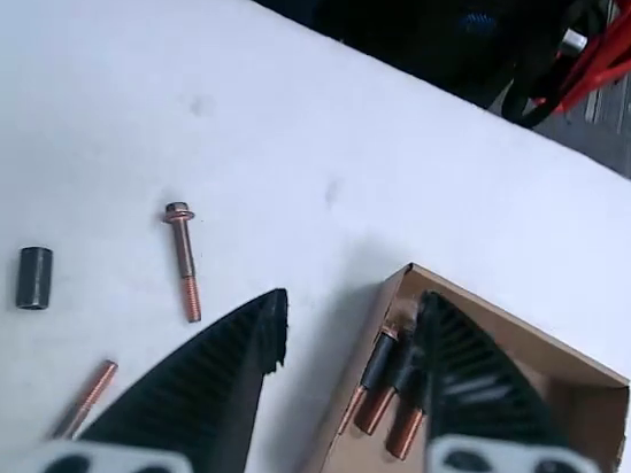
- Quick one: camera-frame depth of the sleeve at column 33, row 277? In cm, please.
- Its depth is about 29.1 cm.
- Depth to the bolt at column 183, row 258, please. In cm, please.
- I'd say 31.5 cm.
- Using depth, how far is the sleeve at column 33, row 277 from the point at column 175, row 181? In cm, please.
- Looks like 9.8 cm.
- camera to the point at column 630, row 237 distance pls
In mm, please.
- The point at column 630, row 237 sits about 400 mm away.
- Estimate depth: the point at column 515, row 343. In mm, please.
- 329 mm from the camera.
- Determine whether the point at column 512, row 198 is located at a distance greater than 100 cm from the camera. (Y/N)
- N
